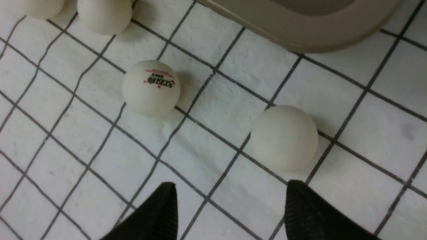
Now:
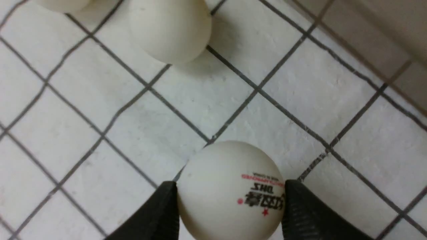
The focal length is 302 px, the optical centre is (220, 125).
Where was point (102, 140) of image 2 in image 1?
[74, 97]
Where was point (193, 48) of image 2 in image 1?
[115, 19]
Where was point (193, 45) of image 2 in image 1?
[113, 16]
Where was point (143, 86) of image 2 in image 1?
[97, 56]
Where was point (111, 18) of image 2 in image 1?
[74, 18]
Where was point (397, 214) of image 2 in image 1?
[266, 104]
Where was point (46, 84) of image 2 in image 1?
[38, 68]
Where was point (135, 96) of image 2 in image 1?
[92, 63]
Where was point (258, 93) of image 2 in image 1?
[169, 44]
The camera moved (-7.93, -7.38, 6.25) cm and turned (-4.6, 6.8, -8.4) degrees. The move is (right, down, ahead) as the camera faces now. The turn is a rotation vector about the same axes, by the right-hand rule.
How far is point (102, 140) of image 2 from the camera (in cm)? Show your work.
In image 1: (74, 97)
Lens distortion: small
Corrected for the turn = (74, 97) rotated by (4.6, -6.8, 8.4) degrees = (33, 44)
Shift in y = 44 - 140 = -96 px
Pixels from centre = 44 - 125 = -81 px
Depth = (focal length * move down - pixels from centre * move ahead) / shift = (302 * (-7.38) - (-81) * 6.25) / (-96) = (-2228.76 - (-506.25)) / (-96) = -1722.51 / (-96) = 17.9 cm
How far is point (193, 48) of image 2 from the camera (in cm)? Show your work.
In image 1: (115, 19)
Lens distortion: small
Corrected for the turn = (115, 19) rotated by (4.6, -6.8, 8.4) degrees = (89, -33)
Shift in x = 89 - 193 = -104 px
Pixels from centre = 89 - 220 = -131 px
Depth = (focal length * move right - pixels from centre * move ahead) / shift = (302 * (-7.93) - (-131) * 6.25) / (-104) = (-2394.86 - (-818.75)) / (-104) = -1576.11 / (-104) = 15.2 cm
